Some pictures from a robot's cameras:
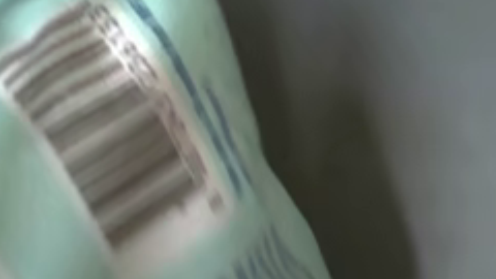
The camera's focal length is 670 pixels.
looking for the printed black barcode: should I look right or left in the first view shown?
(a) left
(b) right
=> (a) left
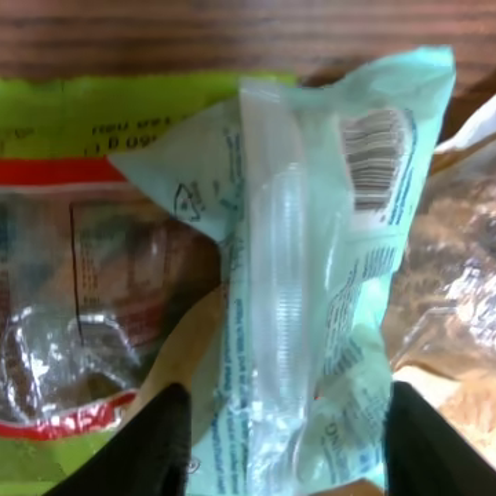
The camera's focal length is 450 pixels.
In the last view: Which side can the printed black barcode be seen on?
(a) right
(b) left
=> (a) right
